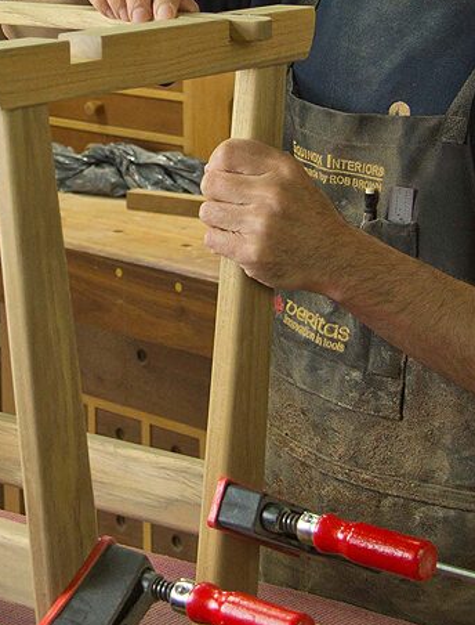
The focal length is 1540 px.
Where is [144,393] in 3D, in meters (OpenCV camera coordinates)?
(-0.17, 0.15, 2.85)

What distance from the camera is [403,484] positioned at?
1751mm

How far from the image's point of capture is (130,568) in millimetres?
1241

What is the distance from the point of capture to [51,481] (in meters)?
1.22

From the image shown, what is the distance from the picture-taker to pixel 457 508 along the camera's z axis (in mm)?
1732

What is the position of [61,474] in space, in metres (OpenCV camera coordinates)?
(-0.14, 0.13, 1.23)

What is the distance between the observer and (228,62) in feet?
4.27

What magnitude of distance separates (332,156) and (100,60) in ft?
2.15

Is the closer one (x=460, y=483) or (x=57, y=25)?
(x=57, y=25)

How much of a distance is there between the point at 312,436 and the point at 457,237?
1.00 ft

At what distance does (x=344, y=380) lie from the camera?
1775mm

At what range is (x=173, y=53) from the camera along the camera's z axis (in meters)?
1.24

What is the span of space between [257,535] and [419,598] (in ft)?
1.72

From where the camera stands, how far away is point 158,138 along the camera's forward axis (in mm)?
3868

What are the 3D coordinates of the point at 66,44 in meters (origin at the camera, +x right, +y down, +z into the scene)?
(-0.13, -0.20, 1.13)

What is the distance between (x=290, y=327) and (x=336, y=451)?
0.50ft

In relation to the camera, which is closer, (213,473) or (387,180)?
(213,473)

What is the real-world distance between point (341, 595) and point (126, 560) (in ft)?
2.03

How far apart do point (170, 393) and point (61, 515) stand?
1.58 meters

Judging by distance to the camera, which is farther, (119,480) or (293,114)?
(293,114)

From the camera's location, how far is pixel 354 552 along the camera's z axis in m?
1.24
